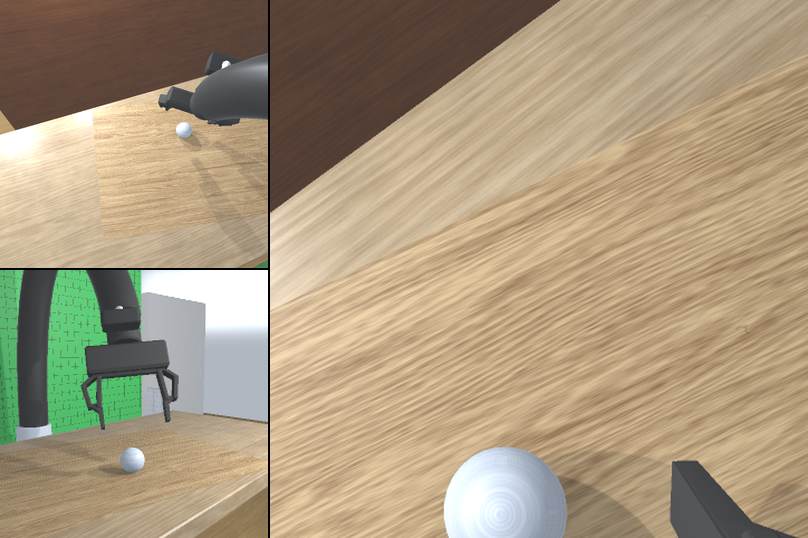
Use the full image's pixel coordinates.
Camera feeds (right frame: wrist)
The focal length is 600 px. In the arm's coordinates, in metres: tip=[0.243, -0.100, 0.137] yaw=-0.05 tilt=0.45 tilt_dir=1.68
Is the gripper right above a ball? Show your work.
Ball: at (505, 512)
Going straight down, the gripper lands at: (482, 486)
Gap right in the picture ≈ 0.007 m
Gap up in the picture ≈ -0.008 m
Picture right, in the arm's axes = (cos(yaw), sin(yaw)) = (cos(-0.05), sin(-0.05)) = (0.999, -0.050)
Picture up, in the arm's axes = (-sin(yaw), cos(yaw)) = (0.050, 0.999)
Move = gap right · picture right + gap up · picture up = 0.007 · (0.999, -0.050) + (-0.008) · (0.050, 0.999) = (0.007, -0.008) m
New position = tip + move = (0.243, -0.100) + (0.007, -0.008) = (0.250, -0.108) m
Length of the move = √(0.007² + (-0.008)²) = 0.011 m
Lined up (within 0.02 m)? 0.011 < 0.02, so yes
